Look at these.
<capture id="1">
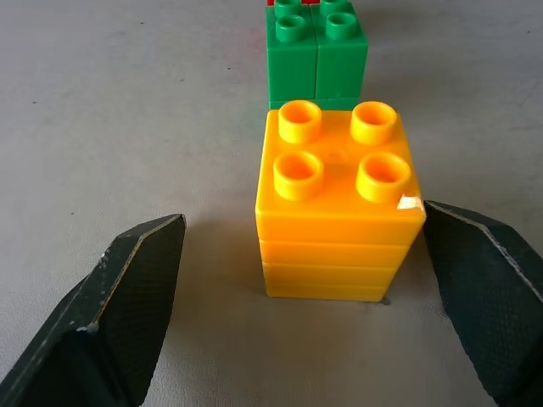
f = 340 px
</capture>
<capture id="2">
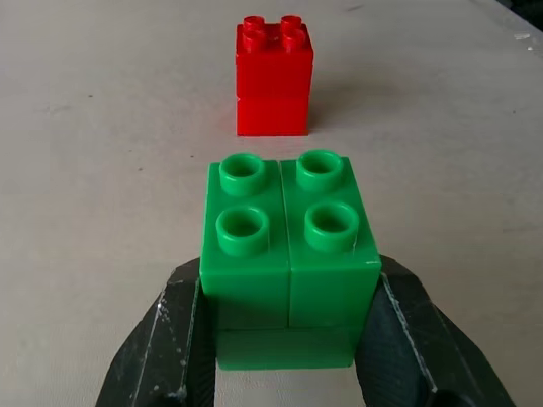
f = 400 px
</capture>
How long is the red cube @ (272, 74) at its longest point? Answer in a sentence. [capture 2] Along its longest axis, the red cube @ (272, 74) measures 5 centimetres.
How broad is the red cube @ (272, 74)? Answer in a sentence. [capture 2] The span of the red cube @ (272, 74) from edge to edge is 3 centimetres.
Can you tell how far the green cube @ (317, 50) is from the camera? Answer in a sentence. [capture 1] The green cube @ (317, 50) is at a depth of 11 centimetres.
